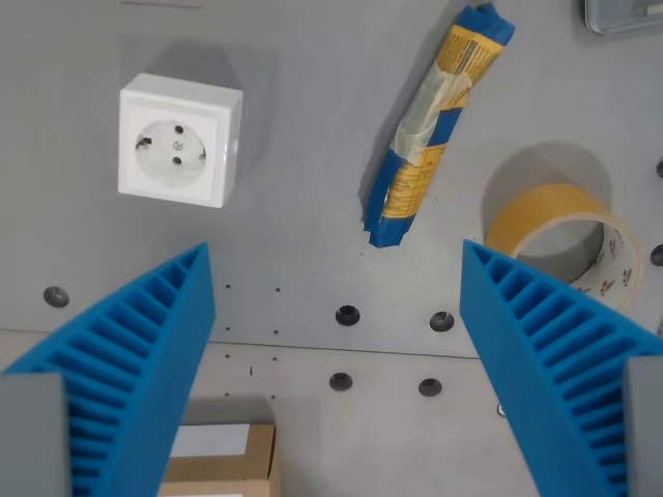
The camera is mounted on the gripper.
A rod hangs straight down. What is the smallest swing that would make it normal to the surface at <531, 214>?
88°
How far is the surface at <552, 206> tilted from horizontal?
90°
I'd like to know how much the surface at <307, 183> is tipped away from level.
0°
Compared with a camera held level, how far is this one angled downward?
64°
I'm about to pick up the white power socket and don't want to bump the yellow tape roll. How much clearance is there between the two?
6.8 in
